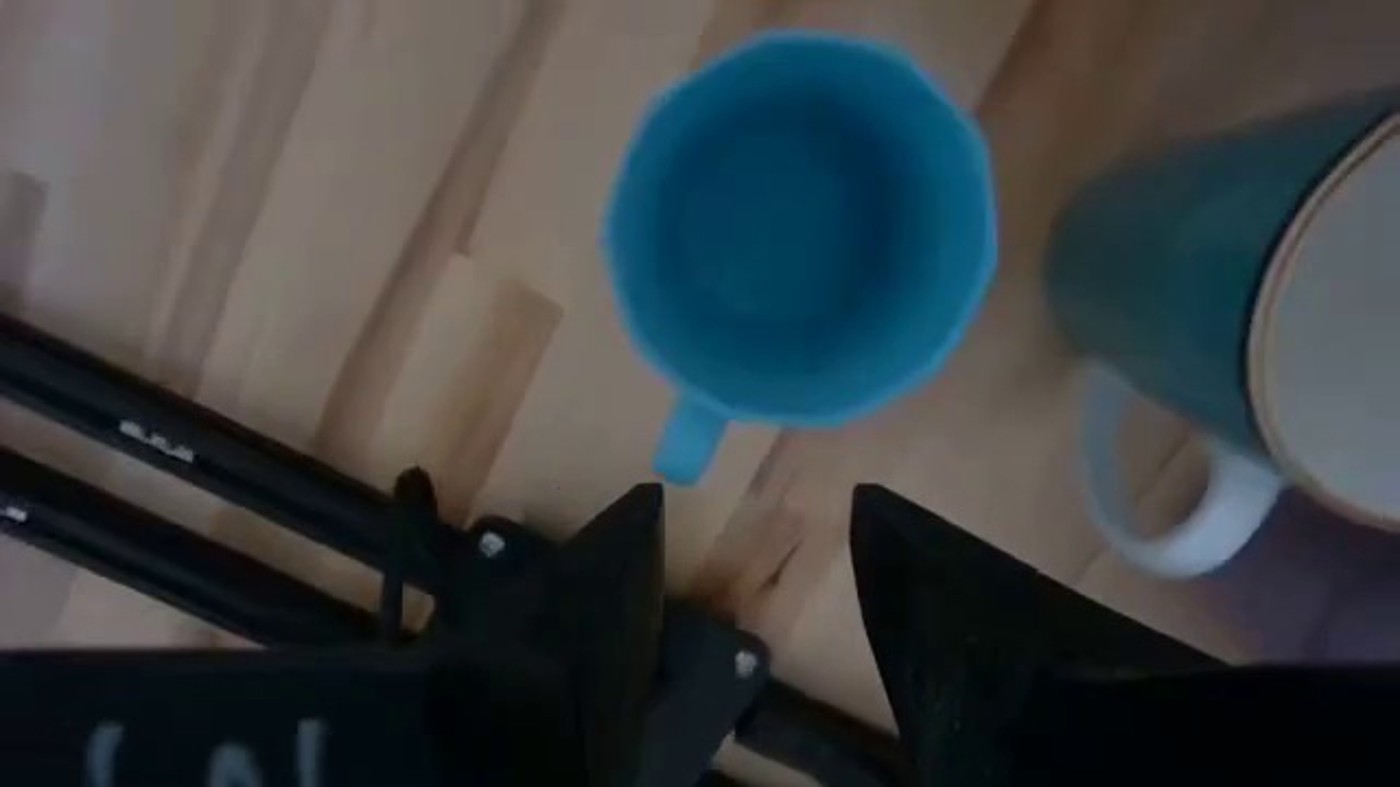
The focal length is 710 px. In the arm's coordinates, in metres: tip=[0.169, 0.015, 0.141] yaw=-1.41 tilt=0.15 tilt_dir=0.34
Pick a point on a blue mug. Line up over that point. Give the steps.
Blue mug: at (799, 232)
Spot straight below the gripper: (756, 432)
Gap right in the image ≈ 0.019 m
Gap up in the image ≈ 0.048 m
Image right, in the arm's axes = (cos(yaw), sin(yaw)) = (cos(-1.41), sin(-1.41)) = (0.160, -0.987)
Image up, in the arm's axes = (-sin(yaw), cos(yaw)) = (0.987, 0.160)
Move = gap right × image right + gap up × image up = 0.019 × (0.160, -0.987) + 0.048 × (0.987, 0.160) = (0.050, -0.011) m
Target = tip + move = (0.169, 0.015) + (0.050, -0.011) = (0.219, 0.004) m
Distance to move = √(0.050² + (-0.011)²) = 0.051 m
Lined up before moving (within 0.02 m)? 0.051 ≥ 0.02, so no
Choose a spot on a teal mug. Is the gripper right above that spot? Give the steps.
Teal mug: at (1221, 248)
Spot straight below the gripper: (756, 432)
Gap right in the image ≈ 0.102 m
Gap up in the image ≈ 0.041 m
Image right, in the arm's axes = (cos(yaw), sin(yaw)) = (cos(-1.41), sin(-1.41)) = (0.160, -0.987)
Image up, in the arm's axes = (-sin(yaw), cos(yaw)) = (0.987, 0.160)
Move = gap right × image right + gap up × image up = 0.102 × (0.160, -0.987) + 0.041 × (0.987, 0.160) = (0.057, -0.094) m
Target = tip + move = (0.169, 0.015) + (0.057, -0.094) = (0.226, -0.079) m
Distance to move = √(0.057² + (-0.094)²) = 0.110 m
Lined up (within 0.02 m)? 0.110 ≥ 0.02, so no
